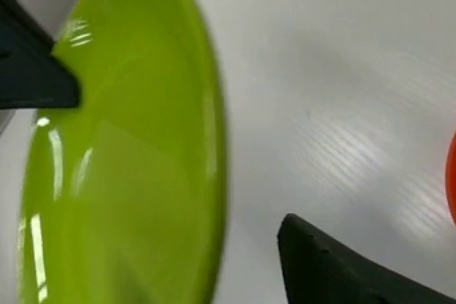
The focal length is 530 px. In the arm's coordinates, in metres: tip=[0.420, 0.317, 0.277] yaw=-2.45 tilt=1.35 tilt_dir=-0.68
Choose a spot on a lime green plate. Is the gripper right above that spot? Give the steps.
Lime green plate: at (124, 191)
Where the gripper would land: (159, 229)
Gap right in the picture ≈ -0.022 m
Gap up in the picture ≈ 0.018 m
Picture right, in the arm's axes = (cos(yaw), sin(yaw)) = (cos(-2.45), sin(-2.45)) = (-0.770, -0.638)
Picture up, in the arm's axes = (-sin(yaw), cos(yaw)) = (0.638, -0.770)
Move = gap right × picture right + gap up × picture up = -0.022 × (-0.770, -0.638) + 0.018 × (0.638, -0.770) = (0.028, 0.000) m
Goal = tip + move = (0.420, 0.317) + (0.028, 0.000) = (0.448, 0.317) m
Distance to move = √(0.028² + 0.000²) = 0.028 m
Lined up (within 0.02 m)? 0.028 ≥ 0.02, so no
